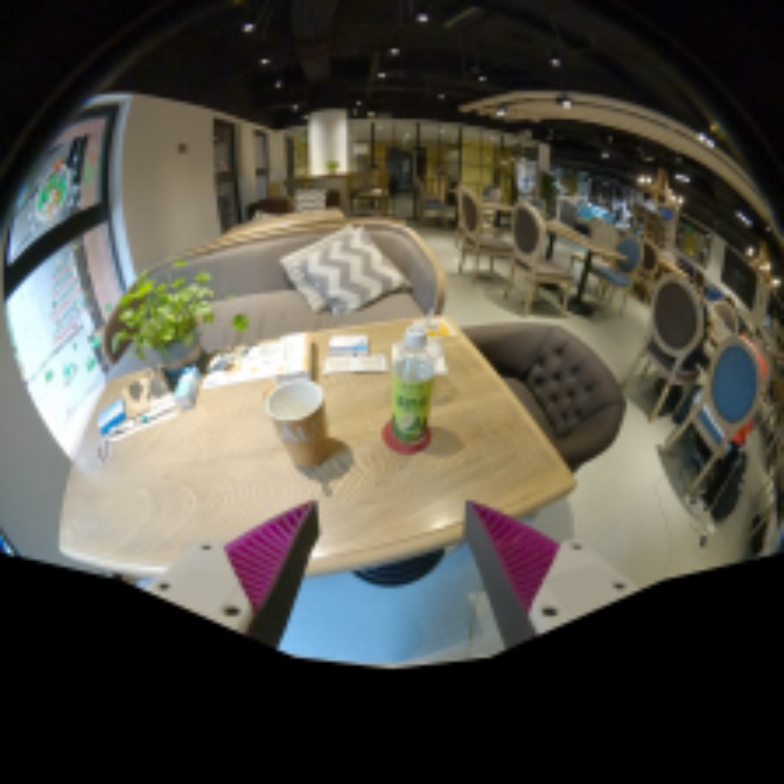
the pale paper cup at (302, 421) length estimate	14.4 centimeters.
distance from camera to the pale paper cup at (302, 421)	41.8 centimeters.
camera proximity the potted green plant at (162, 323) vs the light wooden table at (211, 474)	The light wooden table.
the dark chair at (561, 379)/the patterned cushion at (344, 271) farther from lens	The patterned cushion.
